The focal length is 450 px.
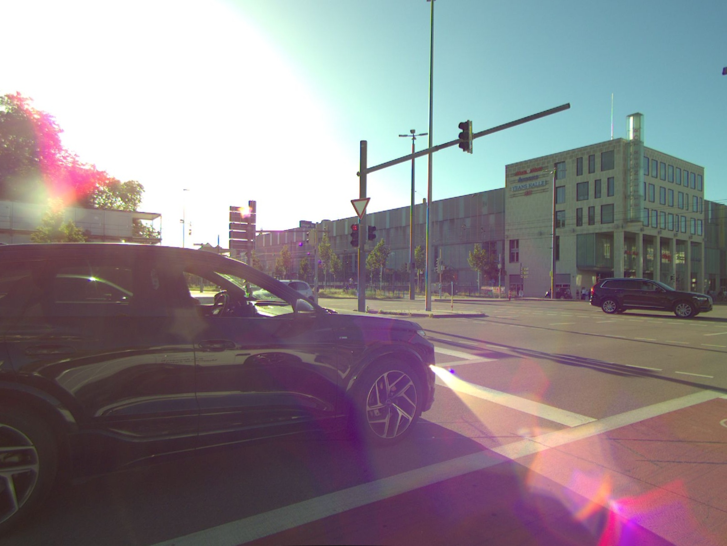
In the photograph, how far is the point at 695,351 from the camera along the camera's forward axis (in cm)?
969

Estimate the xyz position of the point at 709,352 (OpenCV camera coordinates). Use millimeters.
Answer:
(7089, 1580, 9579)

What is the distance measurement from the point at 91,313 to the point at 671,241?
8422 centimetres

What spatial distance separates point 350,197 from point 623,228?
2349 inches

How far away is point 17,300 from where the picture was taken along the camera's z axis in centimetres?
250

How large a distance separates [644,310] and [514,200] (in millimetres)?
52938

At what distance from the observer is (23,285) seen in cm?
264

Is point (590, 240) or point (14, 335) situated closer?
point (14, 335)

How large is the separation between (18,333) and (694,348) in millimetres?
11980

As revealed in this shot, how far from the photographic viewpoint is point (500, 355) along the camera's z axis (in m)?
8.47

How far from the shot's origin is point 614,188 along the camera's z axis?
6242cm

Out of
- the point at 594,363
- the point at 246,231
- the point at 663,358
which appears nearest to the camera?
the point at 594,363

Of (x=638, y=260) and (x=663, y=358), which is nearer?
(x=663, y=358)

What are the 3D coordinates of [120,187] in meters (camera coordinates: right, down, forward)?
(-34.63, -11.65, 61.92)

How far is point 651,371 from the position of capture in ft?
24.6

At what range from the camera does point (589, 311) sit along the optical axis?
20.8 m

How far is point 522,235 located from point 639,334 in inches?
2492

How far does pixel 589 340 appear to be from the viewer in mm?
10899

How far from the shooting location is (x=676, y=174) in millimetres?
72741

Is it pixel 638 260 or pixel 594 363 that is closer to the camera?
pixel 594 363

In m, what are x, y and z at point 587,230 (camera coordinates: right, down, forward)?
(31.50, -5.79, 65.04)

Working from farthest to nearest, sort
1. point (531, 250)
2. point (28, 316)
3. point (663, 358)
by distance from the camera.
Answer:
point (531, 250)
point (663, 358)
point (28, 316)

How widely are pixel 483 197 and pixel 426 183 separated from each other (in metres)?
61.9
